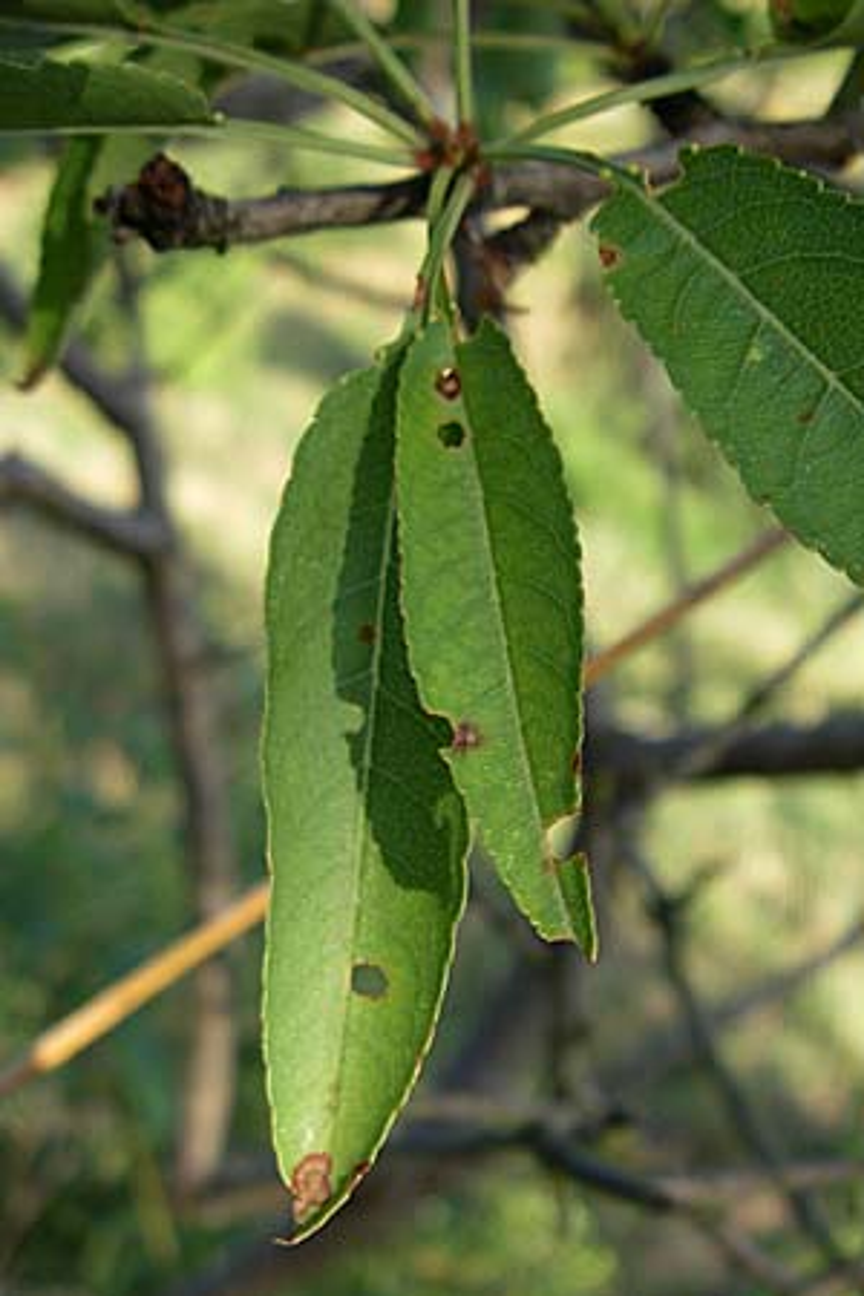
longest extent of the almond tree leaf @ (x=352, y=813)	8.8 centimetres
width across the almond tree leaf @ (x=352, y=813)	1.8 centimetres
